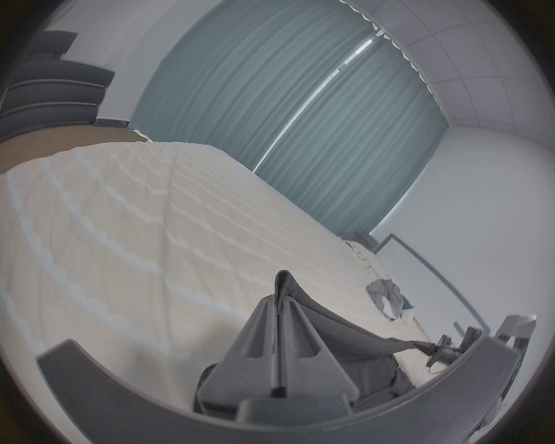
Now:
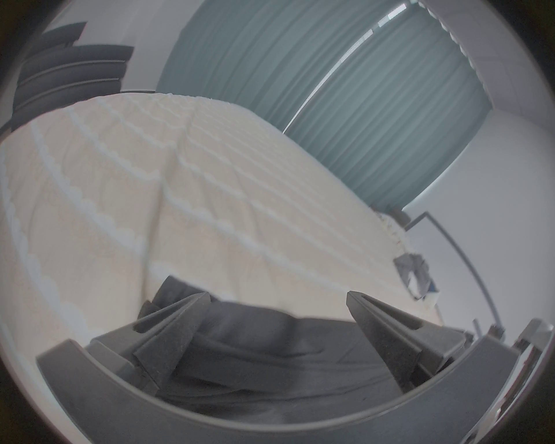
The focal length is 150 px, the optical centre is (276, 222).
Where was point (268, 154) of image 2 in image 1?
[244, 207]
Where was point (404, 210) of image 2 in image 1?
[371, 234]
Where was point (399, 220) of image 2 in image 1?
[367, 244]
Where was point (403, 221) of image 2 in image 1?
[371, 245]
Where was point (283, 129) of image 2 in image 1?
[253, 169]
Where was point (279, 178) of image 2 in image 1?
[257, 235]
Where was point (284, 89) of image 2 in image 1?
[255, 128]
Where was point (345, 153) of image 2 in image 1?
[313, 188]
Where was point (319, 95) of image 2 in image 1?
[288, 134]
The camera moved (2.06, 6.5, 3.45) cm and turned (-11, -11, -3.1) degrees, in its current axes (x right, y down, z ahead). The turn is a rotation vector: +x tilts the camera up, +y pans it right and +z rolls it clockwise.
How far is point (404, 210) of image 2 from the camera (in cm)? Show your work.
Match in image 1: (371, 234)
Lens distortion: too large to triangulate
Depth by eye: about 153.6 cm
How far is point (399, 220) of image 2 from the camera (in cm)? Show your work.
Match in image 1: (367, 244)
Lens distortion: too large to triangulate
Depth by eye: about 145.8 cm
